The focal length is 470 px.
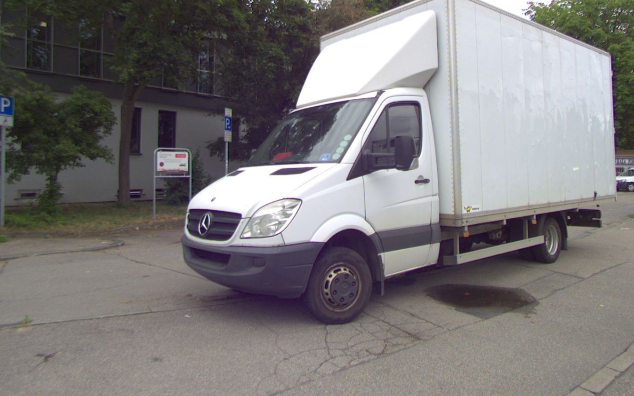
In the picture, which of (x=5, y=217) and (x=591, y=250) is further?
(x=5, y=217)

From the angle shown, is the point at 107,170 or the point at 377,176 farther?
the point at 107,170

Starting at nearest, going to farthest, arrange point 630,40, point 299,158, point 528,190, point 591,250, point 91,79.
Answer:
point 299,158, point 528,190, point 591,250, point 91,79, point 630,40

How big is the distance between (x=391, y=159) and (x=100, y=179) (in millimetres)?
15015

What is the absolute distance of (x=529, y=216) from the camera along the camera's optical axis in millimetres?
6482

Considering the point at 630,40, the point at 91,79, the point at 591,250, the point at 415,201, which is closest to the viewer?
the point at 415,201

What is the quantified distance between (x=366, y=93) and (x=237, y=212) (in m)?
1.88

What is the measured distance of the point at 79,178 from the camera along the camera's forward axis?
16463 millimetres

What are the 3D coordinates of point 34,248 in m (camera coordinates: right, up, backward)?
(-4.37, -0.75, -7.30)

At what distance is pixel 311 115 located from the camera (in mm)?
6379

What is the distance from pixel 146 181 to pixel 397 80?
15.2 metres

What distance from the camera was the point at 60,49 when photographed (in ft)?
51.1

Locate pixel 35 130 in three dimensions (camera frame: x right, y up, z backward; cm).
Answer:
(-698, 163, -1148)

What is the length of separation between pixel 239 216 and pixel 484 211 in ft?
9.62

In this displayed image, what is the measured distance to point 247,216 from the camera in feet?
13.5

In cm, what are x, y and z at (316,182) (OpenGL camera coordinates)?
(0, 14, -420)

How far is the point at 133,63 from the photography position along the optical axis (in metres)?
11.1

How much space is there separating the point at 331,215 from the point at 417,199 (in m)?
1.22

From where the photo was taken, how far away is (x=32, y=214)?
12227mm

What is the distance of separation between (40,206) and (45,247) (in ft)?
19.2

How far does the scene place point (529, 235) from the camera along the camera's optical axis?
21.2 ft

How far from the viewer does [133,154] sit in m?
17.8

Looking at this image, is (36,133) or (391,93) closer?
(391,93)
